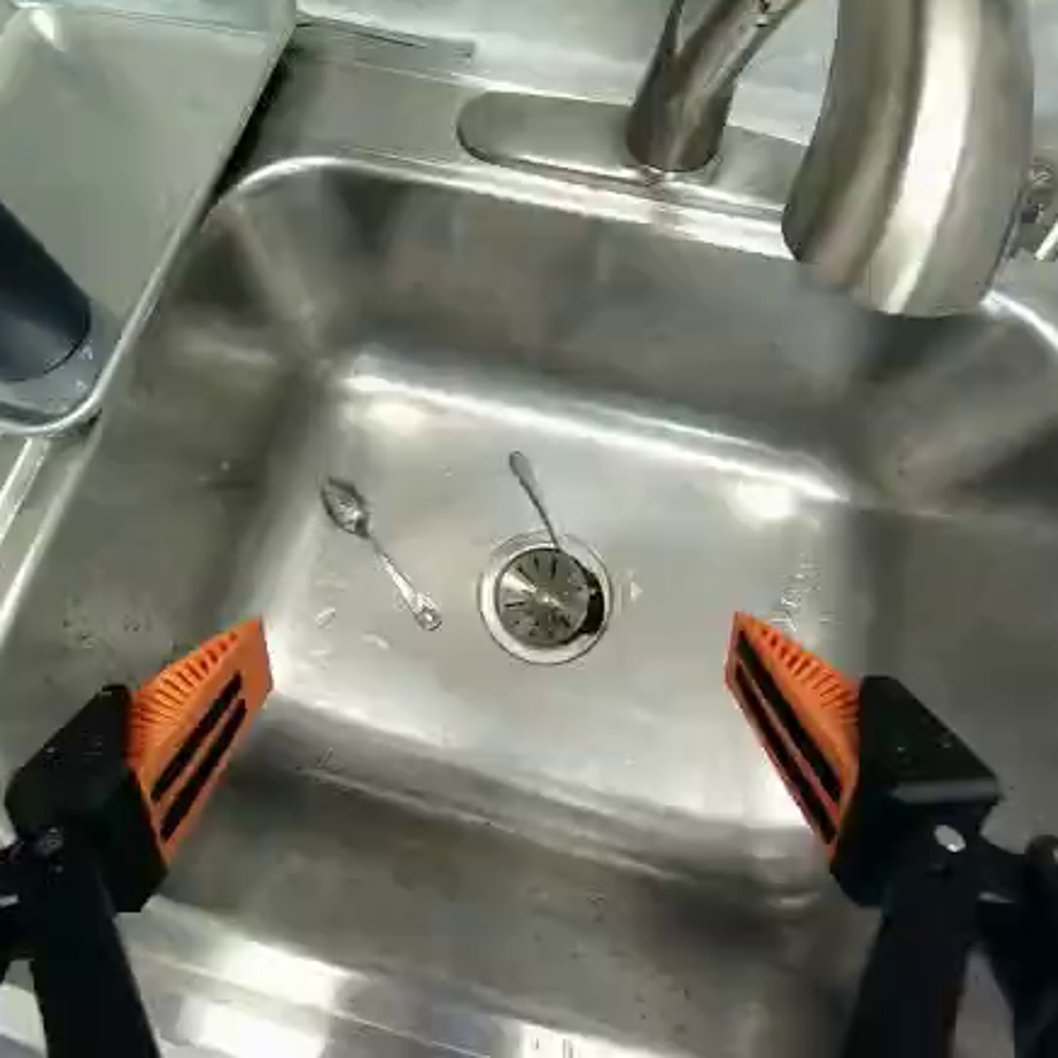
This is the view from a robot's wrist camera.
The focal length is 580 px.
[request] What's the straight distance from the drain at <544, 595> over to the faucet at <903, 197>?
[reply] 0.399 meters.
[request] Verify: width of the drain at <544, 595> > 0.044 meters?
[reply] Yep.
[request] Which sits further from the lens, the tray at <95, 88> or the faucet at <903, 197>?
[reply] The tray.
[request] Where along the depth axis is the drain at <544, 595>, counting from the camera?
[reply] 0.497 meters.
